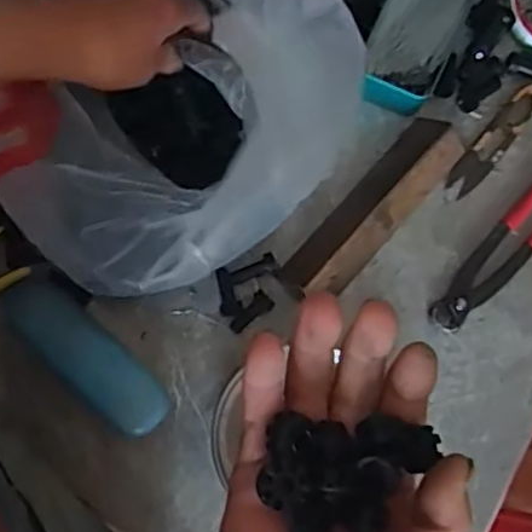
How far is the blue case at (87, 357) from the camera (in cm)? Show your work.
Edges: (15, 286), (157, 428)
True size ≈ 15.6 cm
Size in pixels = √((157 − 15)² + (428 − 286)²) = 201 px
Focal length ≈ 700 px
Depth = focal length × true size / size in pixels = 700 × 15.6 / 201 = 54.3 cm
